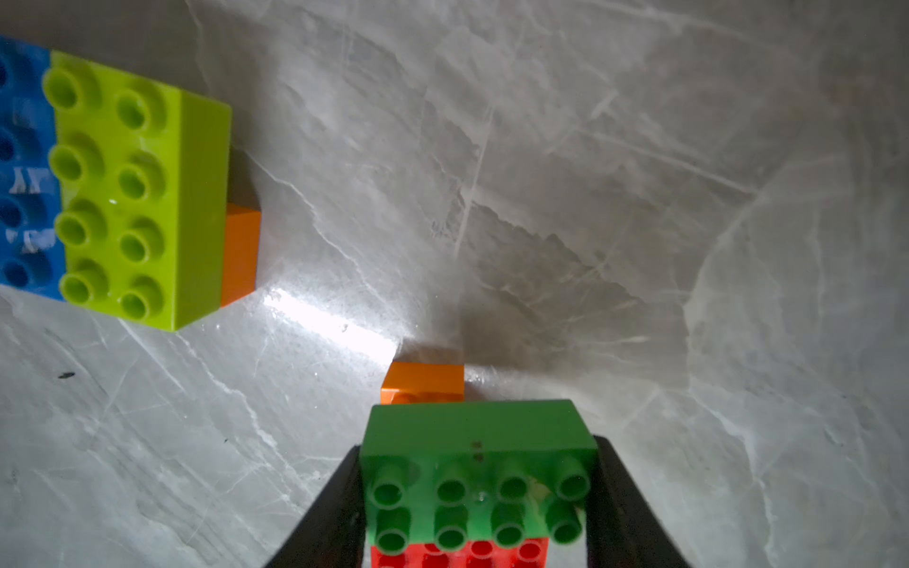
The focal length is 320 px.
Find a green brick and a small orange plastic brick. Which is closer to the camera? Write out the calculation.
Green brick: at (475, 470), depth ≈ 8.4 cm
Small orange plastic brick: at (414, 381), depth ≈ 12.3 cm
Depths: 8.4 < 12.3
Closer: green brick
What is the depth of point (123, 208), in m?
0.085
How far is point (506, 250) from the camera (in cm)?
12.4
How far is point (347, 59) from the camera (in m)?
0.109
